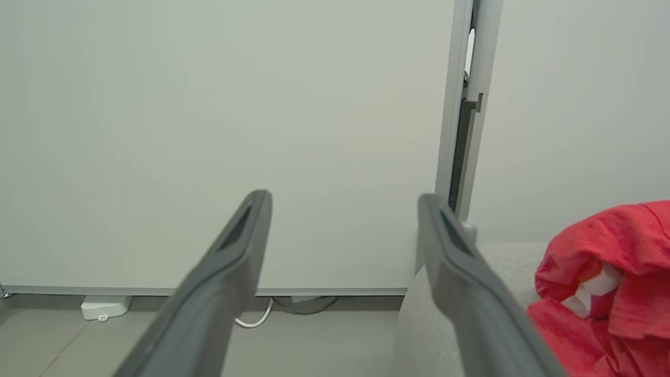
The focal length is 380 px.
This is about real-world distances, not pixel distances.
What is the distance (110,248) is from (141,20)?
1.519ft

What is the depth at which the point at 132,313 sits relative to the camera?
2.819 feet

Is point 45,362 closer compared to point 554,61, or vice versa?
point 554,61

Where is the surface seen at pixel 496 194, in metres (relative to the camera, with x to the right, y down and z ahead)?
(0.319, 0.012, 0.725)

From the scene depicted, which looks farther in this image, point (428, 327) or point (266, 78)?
point (266, 78)

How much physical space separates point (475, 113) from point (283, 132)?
0.350m

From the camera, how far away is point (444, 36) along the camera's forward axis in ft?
2.004

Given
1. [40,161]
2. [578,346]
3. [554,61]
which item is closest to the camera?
[578,346]

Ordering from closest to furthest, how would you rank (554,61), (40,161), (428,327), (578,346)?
(578,346), (428,327), (554,61), (40,161)

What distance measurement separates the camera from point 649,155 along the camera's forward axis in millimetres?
675

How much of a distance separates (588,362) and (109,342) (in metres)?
0.855

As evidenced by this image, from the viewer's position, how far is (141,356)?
2.50 inches

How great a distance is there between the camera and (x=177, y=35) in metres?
0.619

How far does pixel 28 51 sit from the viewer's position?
631 millimetres

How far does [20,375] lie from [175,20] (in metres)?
0.716

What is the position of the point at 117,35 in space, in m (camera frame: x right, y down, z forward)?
(-0.362, -0.255, 0.620)

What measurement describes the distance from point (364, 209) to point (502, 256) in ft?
1.090

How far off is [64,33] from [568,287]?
2.627 ft

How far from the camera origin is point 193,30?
0.615 m

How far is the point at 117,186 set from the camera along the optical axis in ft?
2.388

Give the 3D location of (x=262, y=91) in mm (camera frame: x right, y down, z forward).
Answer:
(-127, -169, 652)

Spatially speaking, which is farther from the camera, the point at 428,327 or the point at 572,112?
the point at 572,112

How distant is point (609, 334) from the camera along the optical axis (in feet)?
0.904
